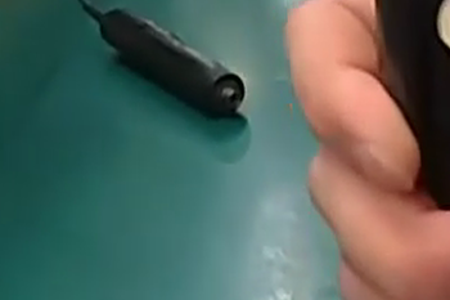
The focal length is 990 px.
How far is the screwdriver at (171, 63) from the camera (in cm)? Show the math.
Edge pixels: (97, 18), (240, 106)
Physical size across the line of sight ≈ 14.1 cm
Size in pixels = √((240 − 97)² + (106 − 18)²) = 168 px
Distance = focal length × physical size ÷ size in pixels = 990 × 14.1 ÷ 168 = 83.1 cm
